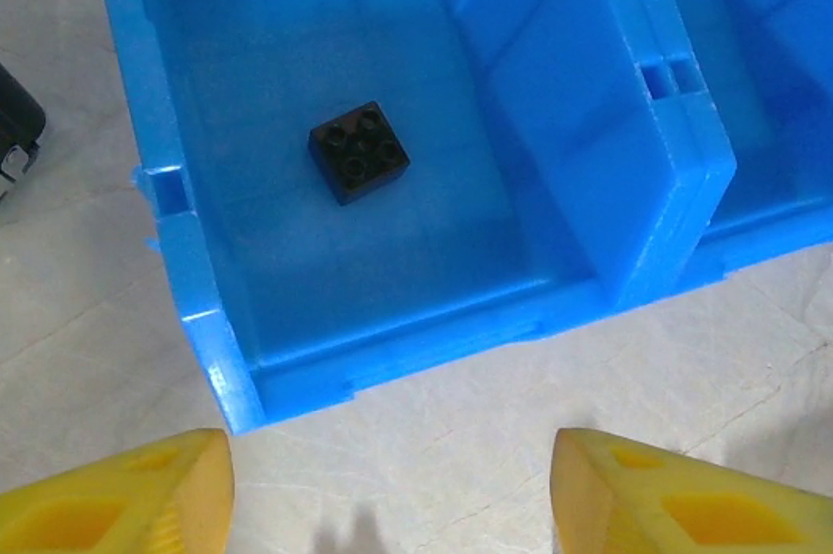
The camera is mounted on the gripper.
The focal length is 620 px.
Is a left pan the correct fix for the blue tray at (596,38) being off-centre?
no
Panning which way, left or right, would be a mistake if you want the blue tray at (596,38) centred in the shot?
left
